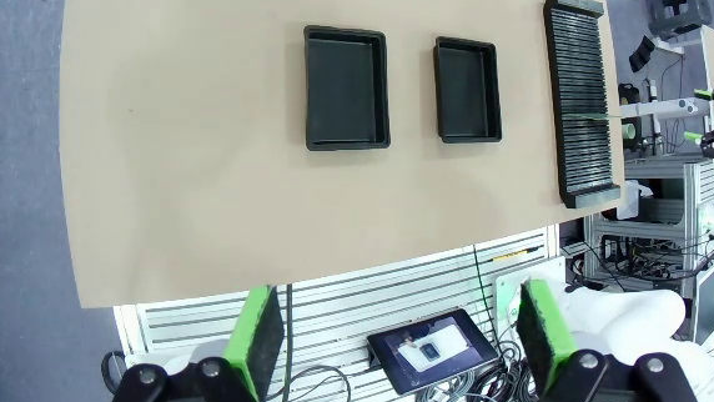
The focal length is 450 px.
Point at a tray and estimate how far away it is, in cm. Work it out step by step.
Position in the image: (345, 60)
Edge pixels: (308, 88), (386, 87)
Size in the image = √((386 − 308)² + (88 − 87)²) = 78 px
True size ≈ 12.8 cm
Depth = focal length × true size / size in the image = 450 × 12.8 / 78 = 73.8 cm
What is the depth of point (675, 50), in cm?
286.7
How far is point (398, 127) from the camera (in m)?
0.76
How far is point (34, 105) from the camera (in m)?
1.10
